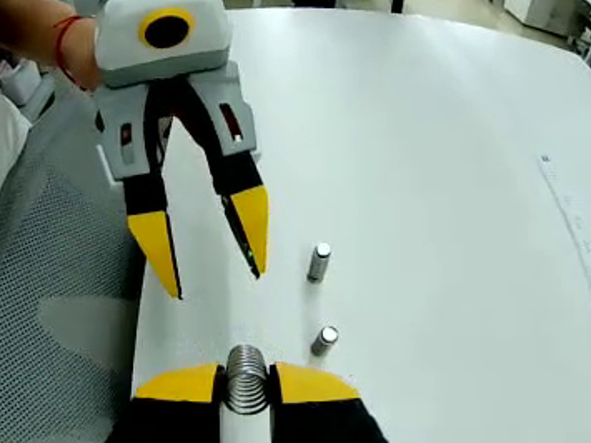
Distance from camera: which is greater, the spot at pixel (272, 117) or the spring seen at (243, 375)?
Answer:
spot at pixel (272, 117)
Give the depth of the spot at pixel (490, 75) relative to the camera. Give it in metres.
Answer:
0.602
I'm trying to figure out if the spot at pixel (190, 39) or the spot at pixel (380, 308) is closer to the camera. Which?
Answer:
spot at pixel (190, 39)
